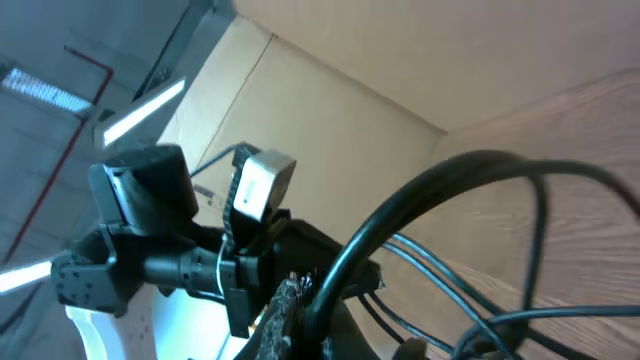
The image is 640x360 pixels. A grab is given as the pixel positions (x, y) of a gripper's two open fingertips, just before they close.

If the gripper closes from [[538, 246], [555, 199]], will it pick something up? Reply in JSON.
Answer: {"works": true}

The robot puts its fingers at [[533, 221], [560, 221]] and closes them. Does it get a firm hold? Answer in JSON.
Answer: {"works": true}

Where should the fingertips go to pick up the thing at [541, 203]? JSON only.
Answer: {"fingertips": [[535, 222], [558, 223]]}

